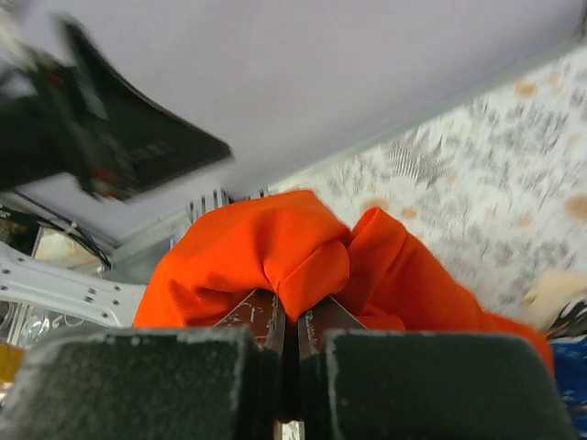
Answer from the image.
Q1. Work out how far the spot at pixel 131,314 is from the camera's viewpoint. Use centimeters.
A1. 42.5

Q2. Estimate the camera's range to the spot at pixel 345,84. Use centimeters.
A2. 60.5

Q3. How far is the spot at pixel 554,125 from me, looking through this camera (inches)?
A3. 19.9

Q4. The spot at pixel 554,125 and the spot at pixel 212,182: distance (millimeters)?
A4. 582

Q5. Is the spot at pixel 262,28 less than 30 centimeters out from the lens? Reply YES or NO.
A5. NO

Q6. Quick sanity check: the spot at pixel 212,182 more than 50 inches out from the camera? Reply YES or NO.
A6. NO

